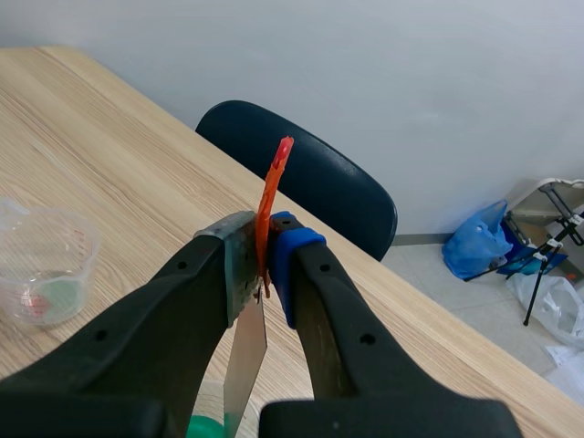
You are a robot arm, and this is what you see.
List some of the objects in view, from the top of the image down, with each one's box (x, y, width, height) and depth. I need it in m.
1. dark blue chair: [196, 100, 201, 160], 0.663 m
2. black tripod: [464, 183, 120, 143], 1.848 m
3. clear plastic cup: [0, 198, 99, 127], 0.390 m
4. blue plastic bag: [443, 201, 70, 77], 1.753 m
5. white plastic bag: [506, 274, 78, 75], 1.596 m
6. clear plastic cup: [186, 379, 74, 59], 0.332 m

